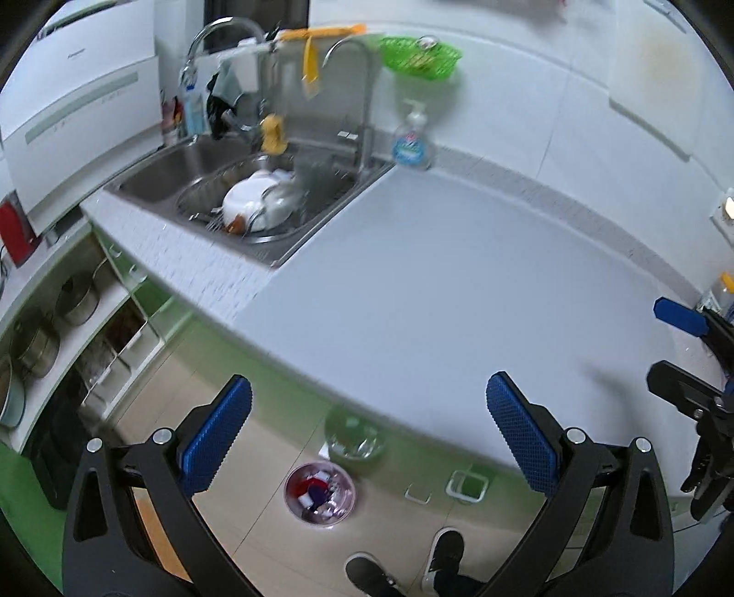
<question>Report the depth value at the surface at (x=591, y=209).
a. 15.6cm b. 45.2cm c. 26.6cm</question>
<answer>b</answer>
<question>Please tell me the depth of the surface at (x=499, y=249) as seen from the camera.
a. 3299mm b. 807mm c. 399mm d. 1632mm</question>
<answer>c</answer>
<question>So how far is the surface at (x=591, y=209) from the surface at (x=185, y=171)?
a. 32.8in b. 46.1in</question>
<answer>b</answer>
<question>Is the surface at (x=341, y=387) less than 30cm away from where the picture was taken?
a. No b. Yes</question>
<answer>b</answer>
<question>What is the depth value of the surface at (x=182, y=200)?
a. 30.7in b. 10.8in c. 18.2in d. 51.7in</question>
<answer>c</answer>
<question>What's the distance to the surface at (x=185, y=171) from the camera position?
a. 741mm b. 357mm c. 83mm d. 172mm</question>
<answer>a</answer>
